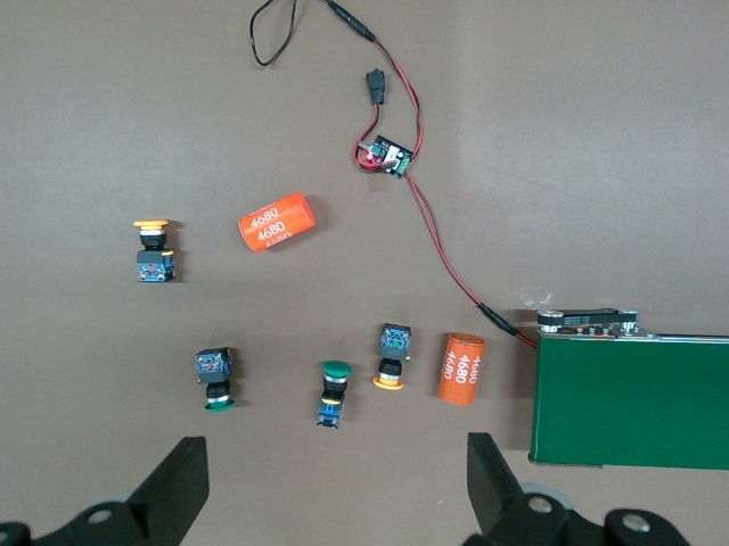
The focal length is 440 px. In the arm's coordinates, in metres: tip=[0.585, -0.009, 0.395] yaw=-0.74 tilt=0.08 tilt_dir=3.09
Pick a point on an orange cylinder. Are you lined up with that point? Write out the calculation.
Orange cylinder: pixel (287, 216)
Going straight down, the gripper lands at: (380, 282)
Offset right in the picture ≈ -0.106 m
Offset up in the picture ≈ 0.085 m
Picture right, in the arm's axes = (cos(yaw), sin(yaw)) = (cos(-0.74), sin(-0.74)) = (0.738, -0.674)
Picture up, in the arm's axes = (-sin(yaw), cos(yaw)) = (0.674, 0.738)
Move = offset right · picture right + offset up · picture up = -0.106 · (0.738, -0.674) + 0.085 · (0.674, 0.738) = (-0.021, 0.134) m
Target = tip + move = (0.585, -0.009) + (-0.021, 0.134) = (0.564, 0.125) m
Length of the move = √((-0.021)² + 0.134²) = 0.136 m
Lined up (within 0.02 m)? 0.136 ≥ 0.02, so no
